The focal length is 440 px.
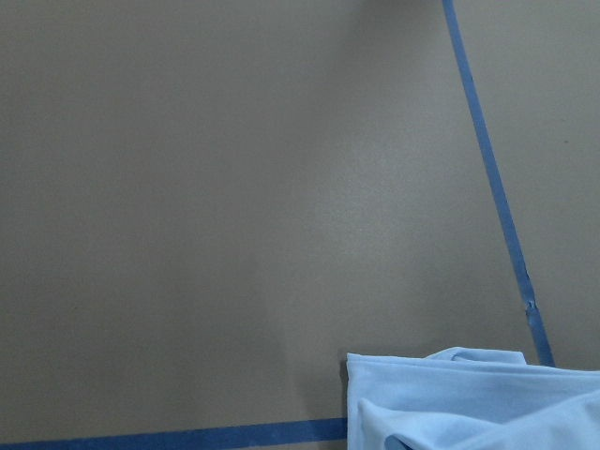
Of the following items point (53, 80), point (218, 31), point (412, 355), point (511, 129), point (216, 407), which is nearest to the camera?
point (216, 407)

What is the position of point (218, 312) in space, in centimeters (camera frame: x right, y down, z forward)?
(-4.4, 4.6, 23.4)

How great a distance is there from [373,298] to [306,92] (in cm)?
15.0

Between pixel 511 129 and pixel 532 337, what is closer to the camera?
pixel 532 337

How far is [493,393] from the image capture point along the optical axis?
0.24 m

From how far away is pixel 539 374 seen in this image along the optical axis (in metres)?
0.25

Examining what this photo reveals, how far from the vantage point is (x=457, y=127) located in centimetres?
32.2

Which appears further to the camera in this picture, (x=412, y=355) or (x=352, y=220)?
(x=352, y=220)

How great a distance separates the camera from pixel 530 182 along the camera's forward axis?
31.6 cm

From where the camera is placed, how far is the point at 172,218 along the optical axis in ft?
0.82

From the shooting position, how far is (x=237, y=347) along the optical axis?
0.753 ft

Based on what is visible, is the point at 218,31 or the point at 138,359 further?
the point at 218,31

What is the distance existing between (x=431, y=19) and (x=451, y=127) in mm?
109

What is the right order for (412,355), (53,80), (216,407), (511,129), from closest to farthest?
(216,407) < (412,355) < (53,80) < (511,129)

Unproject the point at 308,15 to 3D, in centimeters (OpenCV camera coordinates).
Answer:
(0.7, -16.3, 33.5)

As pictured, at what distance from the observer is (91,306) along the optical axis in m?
0.22

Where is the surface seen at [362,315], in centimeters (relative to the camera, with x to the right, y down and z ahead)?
(3.6, 5.1, 25.1)

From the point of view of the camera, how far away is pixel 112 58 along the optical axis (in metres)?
0.28

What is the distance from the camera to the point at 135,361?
21.7 cm

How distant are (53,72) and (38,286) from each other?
137mm

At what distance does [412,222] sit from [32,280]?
0.719 ft

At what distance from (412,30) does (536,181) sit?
6.05 inches

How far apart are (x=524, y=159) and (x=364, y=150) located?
0.13 meters
